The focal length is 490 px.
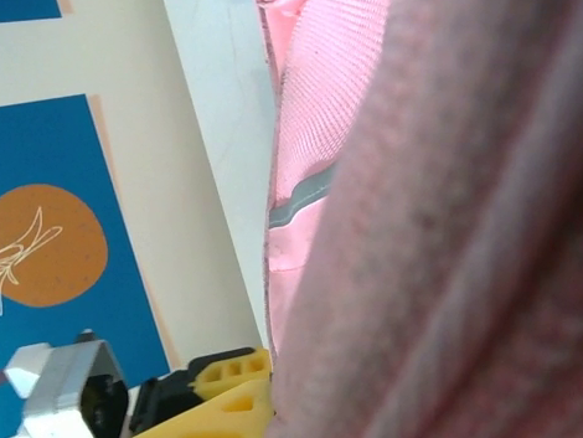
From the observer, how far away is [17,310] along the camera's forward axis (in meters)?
0.635

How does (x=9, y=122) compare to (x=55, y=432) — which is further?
(x=9, y=122)

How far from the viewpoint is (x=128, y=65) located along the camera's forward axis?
2.332ft

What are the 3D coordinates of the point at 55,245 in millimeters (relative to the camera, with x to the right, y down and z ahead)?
(-315, 35, 658)

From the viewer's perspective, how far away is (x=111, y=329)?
678 mm

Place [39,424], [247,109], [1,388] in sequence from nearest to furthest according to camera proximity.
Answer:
[39,424] < [247,109] < [1,388]

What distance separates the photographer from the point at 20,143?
0.650 m

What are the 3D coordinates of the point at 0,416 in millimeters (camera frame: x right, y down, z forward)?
(-369, 250, 619)

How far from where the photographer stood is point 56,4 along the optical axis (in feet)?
2.232

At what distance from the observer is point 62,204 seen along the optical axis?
66.5cm

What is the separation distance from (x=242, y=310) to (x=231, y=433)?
0.692m

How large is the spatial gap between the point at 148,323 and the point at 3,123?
12.82 inches

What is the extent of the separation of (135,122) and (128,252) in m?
0.187

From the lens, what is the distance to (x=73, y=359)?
0.708 ft

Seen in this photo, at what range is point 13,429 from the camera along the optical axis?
0.624m

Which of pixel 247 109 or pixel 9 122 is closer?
pixel 247 109

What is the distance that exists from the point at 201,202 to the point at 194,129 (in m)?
0.110

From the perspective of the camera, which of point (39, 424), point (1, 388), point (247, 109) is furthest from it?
point (1, 388)

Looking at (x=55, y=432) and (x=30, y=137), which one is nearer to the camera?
(x=55, y=432)

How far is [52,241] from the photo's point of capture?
0.657 meters

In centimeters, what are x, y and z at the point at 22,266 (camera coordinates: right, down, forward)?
(-34.9, 6.1, 64.1)

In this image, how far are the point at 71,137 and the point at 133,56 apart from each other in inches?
5.81

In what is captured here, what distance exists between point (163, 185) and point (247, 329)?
25.2 centimetres
